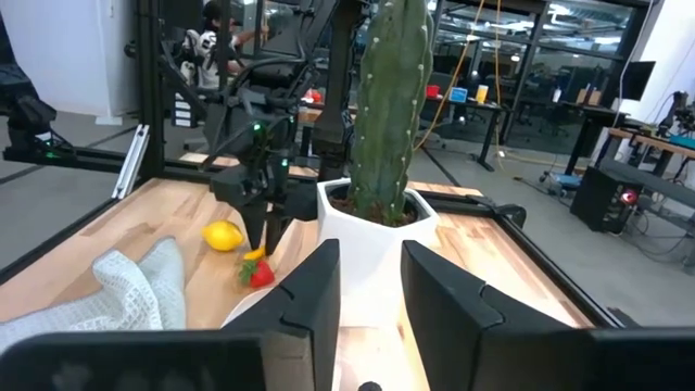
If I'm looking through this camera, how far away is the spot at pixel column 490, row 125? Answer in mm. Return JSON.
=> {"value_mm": 4642}
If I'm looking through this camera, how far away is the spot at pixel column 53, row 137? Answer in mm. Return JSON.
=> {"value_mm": 710}
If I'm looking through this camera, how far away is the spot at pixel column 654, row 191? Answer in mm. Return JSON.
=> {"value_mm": 3018}
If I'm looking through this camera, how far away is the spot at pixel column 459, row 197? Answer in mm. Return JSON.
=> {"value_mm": 830}
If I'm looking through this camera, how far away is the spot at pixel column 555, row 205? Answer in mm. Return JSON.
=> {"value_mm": 3591}
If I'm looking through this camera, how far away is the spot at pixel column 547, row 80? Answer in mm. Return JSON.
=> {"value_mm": 4649}
